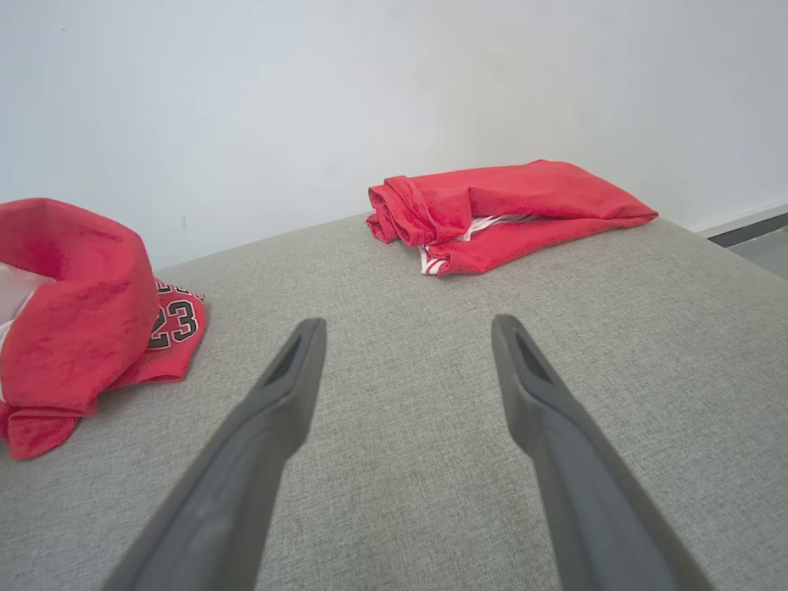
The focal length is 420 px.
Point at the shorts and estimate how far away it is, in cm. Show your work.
Location: (33, 320)
Edges: (19, 200), (49, 450)
Span in pixels = √((49 - 19)² + (450 - 200)²) = 252 px
Actual span ≈ 13.9 cm
Depth = focal length · actual span / span in pixels = 420 · 13.9 / 252 = 23.2 cm
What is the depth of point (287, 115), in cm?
54.1
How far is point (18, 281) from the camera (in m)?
0.232
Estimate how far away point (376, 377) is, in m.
0.236
